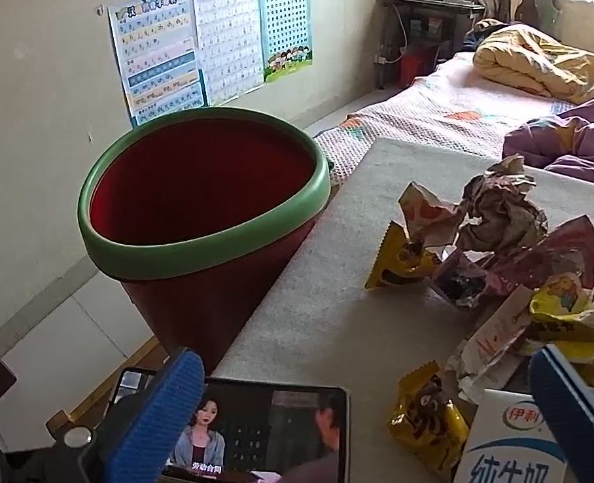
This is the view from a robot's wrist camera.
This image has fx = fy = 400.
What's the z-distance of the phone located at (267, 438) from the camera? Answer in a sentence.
From the lens, the phone located at (267, 438) is about 0.217 m away.

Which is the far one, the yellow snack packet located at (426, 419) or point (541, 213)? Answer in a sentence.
Comparing point (541, 213) and the yellow snack packet located at (426, 419), the more distant object is point (541, 213).

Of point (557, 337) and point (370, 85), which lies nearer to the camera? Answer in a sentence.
Between point (557, 337) and point (370, 85), the lens is nearest to point (557, 337).

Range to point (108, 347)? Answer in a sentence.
Relative to the camera, point (108, 347) sits at a depth of 1.265 m.

